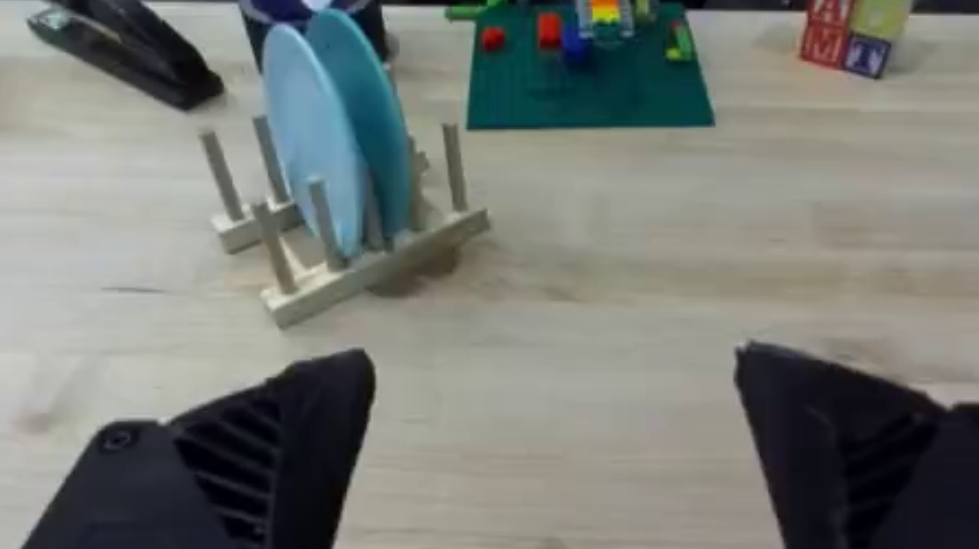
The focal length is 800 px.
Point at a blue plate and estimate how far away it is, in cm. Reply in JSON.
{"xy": [308, 119], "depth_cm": 38.2}
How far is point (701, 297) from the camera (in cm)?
41.4
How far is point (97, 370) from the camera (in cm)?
38.5
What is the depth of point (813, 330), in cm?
39.9
